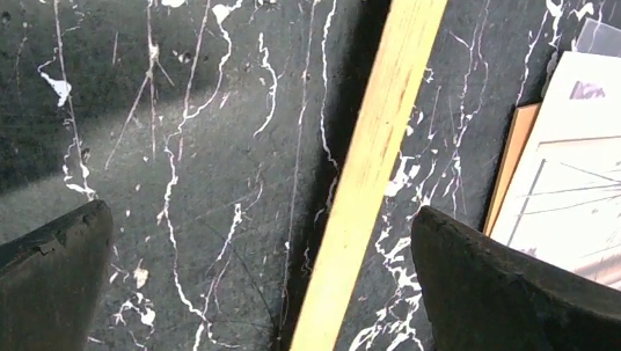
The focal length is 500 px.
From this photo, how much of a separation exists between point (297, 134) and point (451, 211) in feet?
0.439

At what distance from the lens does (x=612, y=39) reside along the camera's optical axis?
0.313 metres

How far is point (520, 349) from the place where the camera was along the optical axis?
9.1 centimetres

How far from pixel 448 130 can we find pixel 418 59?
7.2 cm

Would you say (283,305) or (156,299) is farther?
(283,305)

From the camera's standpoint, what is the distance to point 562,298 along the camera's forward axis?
0.083m

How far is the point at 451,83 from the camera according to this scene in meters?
0.251

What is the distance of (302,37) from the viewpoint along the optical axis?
0.619 feet

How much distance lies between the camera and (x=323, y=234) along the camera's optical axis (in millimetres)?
230

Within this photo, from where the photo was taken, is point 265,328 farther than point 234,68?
Yes

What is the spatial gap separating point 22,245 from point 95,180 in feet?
0.219

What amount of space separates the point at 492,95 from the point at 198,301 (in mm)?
186

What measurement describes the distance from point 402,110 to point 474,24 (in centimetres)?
6.8

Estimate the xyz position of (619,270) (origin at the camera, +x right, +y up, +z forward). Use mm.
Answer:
(303, -93, 520)

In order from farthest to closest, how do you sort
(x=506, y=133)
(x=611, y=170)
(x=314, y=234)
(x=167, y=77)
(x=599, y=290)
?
(x=611, y=170) → (x=506, y=133) → (x=314, y=234) → (x=167, y=77) → (x=599, y=290)

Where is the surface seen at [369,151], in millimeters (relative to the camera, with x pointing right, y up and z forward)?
(24, 10, 215)

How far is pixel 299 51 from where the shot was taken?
191mm

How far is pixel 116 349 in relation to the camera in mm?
203

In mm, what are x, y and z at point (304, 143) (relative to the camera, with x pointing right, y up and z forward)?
(-3, 14, 213)

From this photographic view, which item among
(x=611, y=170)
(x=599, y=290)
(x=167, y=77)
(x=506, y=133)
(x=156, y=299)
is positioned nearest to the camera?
(x=599, y=290)

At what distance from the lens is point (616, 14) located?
313 millimetres

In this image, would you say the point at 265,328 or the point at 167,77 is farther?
the point at 265,328

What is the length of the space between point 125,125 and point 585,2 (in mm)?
263
